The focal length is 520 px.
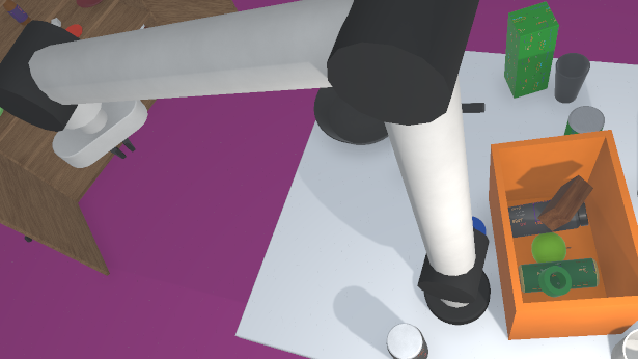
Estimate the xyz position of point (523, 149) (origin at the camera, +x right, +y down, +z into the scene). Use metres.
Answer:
(0.362, -0.052, 0.903)

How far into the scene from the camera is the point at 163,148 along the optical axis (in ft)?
7.954

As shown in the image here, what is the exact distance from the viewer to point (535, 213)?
951mm

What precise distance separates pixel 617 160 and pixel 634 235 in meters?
0.133

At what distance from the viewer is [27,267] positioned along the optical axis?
7.583 ft

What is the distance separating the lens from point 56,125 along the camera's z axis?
716 mm

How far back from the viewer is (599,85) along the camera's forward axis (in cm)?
115.3

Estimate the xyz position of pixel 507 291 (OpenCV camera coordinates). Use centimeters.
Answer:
(32.5, 19.1, 86.7)

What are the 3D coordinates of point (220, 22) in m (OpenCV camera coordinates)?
(-0.089, -0.143, 0.493)

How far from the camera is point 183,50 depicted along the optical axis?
1.681 feet

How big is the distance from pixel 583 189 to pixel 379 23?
2.224ft

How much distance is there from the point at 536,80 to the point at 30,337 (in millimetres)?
2096

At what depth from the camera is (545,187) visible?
1022mm

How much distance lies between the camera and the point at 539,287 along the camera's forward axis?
3.032 feet

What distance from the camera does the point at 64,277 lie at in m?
2.232
